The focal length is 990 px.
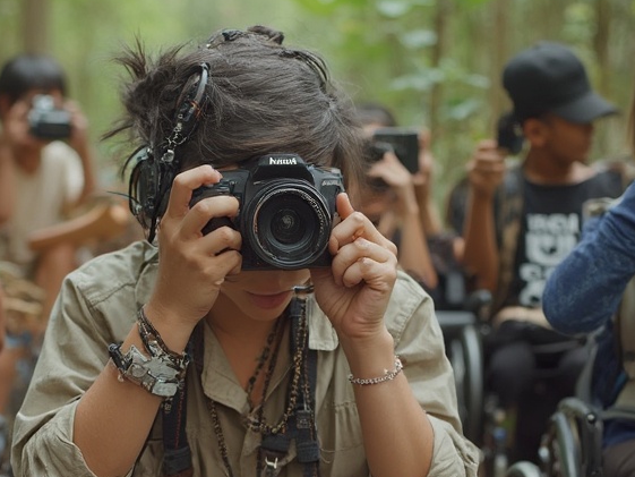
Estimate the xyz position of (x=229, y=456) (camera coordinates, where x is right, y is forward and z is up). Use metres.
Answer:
(-0.17, 1.87, -0.41)

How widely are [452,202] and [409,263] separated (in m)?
0.77

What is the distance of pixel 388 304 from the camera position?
6.07 ft

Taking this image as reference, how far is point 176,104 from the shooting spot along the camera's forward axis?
1772 millimetres

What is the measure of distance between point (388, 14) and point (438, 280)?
2.12 metres

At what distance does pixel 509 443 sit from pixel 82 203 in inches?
98.6

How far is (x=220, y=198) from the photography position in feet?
5.21

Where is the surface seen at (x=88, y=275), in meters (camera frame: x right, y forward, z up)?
(-0.44, 1.90, -0.07)

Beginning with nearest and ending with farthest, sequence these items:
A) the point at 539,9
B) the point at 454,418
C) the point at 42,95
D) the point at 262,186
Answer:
the point at 262,186 → the point at 454,418 → the point at 42,95 → the point at 539,9

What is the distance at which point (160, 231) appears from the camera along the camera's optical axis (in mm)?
1635

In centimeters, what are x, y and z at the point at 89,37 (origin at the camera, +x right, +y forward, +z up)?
(-285, 1228, 251)

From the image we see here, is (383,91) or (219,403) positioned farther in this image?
(383,91)

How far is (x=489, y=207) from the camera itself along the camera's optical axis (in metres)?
3.95

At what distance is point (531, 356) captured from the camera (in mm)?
3794

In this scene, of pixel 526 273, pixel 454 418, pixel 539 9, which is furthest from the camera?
pixel 539 9

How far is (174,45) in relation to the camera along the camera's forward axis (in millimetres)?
1918

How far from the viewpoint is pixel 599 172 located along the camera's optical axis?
3966mm

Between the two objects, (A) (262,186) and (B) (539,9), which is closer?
(A) (262,186)

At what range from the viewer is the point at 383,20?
7446mm

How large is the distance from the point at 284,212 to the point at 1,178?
3768 millimetres

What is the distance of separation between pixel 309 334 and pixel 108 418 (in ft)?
1.44

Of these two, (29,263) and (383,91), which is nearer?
(29,263)

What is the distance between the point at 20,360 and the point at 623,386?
119 inches
